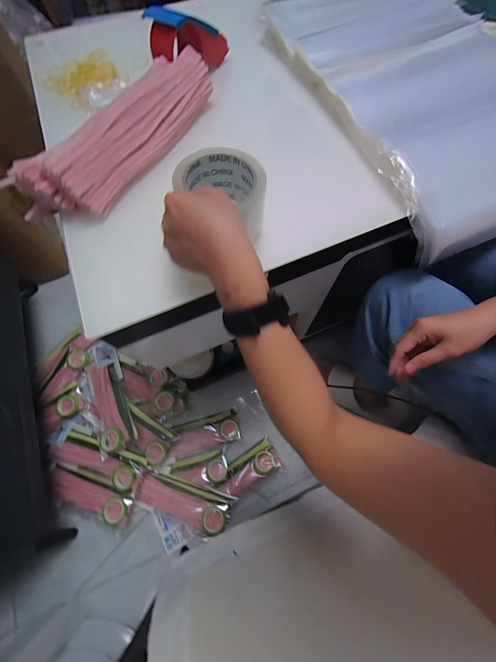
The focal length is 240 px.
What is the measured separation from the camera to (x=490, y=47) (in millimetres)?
431

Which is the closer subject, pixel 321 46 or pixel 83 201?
pixel 83 201

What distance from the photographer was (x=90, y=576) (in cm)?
63.0

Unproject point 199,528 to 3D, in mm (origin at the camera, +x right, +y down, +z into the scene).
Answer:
(-125, 513, 628)

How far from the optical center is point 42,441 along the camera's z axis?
729 millimetres

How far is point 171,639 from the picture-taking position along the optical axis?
1.052 feet

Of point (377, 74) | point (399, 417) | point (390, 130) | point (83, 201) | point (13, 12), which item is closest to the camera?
point (83, 201)

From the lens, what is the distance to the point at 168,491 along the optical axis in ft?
2.16

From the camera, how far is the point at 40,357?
850 mm

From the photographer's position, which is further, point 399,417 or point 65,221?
point 399,417

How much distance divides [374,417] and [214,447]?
47.4 cm

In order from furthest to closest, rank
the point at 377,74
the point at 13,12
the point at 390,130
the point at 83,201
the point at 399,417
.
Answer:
the point at 13,12 > the point at 399,417 > the point at 377,74 > the point at 390,130 > the point at 83,201

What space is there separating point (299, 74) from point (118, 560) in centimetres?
117.7

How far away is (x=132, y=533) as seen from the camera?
2.183ft

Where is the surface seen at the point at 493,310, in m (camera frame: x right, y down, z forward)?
(0.291, -0.023, 0.286)

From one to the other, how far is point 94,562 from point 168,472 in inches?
11.42

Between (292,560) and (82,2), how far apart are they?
2.66m

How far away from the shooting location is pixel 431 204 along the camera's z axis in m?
0.31

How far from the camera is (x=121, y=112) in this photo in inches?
12.98

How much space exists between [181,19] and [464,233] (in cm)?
54.5

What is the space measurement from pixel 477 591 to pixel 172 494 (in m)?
0.68

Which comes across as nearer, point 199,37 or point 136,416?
point 199,37

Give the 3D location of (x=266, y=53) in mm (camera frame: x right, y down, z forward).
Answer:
(36, -532, 476)
